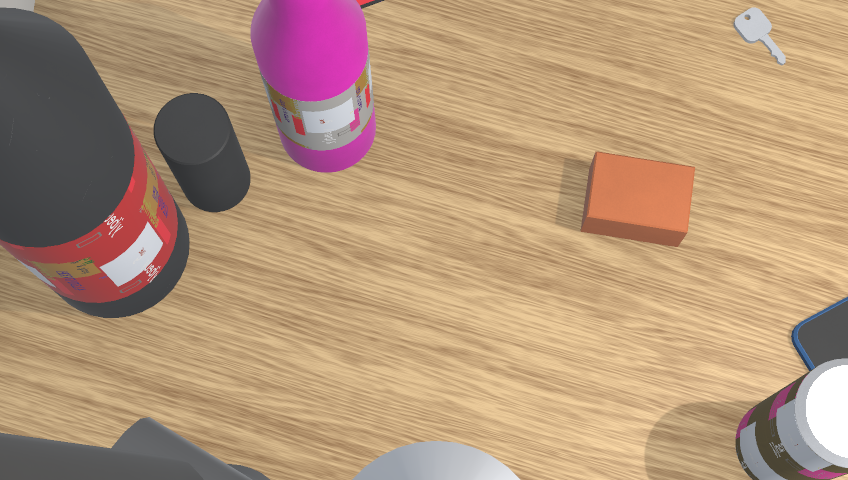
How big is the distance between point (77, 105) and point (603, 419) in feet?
1.186

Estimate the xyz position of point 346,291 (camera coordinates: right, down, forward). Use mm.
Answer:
(-46, 31, 778)

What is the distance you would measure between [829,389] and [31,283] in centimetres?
45.8

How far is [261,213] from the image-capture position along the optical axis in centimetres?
79.1

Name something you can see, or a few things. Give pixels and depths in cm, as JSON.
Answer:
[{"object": "key", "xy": [758, 31], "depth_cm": 82.0}, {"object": "cylinder", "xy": [202, 151], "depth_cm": 70.9}]

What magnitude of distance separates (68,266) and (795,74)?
456 millimetres

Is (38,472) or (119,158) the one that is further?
(119,158)

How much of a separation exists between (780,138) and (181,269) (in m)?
0.373

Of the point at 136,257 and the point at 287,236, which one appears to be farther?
the point at 287,236

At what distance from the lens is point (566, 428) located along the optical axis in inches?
29.74

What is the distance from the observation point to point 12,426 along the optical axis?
0.756 m

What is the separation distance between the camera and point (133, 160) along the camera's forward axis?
0.635 metres

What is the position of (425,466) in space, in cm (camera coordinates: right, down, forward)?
(0.1, 8.6, 49.6)

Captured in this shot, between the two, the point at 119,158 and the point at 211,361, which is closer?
the point at 119,158

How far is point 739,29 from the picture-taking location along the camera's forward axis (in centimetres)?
82.1

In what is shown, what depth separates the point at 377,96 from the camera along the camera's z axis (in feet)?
2.665

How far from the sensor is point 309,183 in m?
0.797

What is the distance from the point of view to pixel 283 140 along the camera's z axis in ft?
2.561
